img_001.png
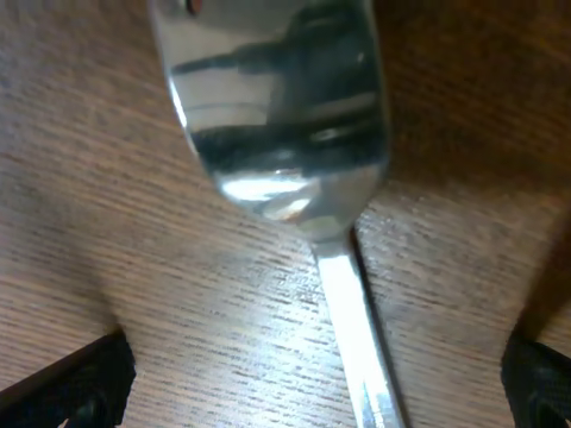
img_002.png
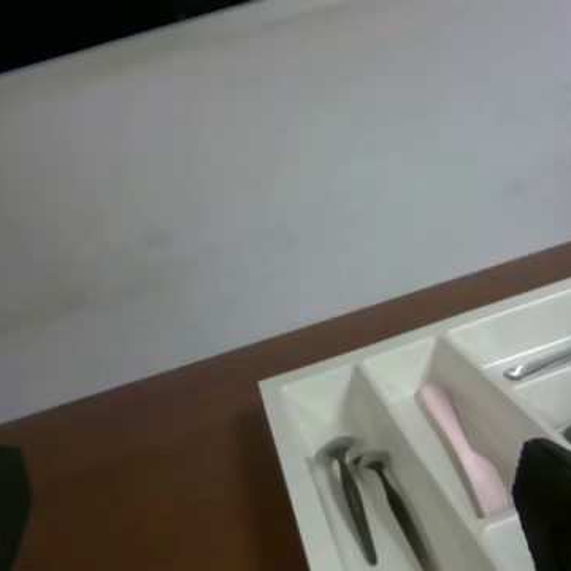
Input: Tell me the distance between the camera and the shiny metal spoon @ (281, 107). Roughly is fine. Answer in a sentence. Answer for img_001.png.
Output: It's roughly 0.06m from the lens.
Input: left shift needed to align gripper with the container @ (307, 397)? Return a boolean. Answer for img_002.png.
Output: false
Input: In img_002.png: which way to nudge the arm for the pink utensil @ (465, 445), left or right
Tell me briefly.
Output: Right, no doubt.
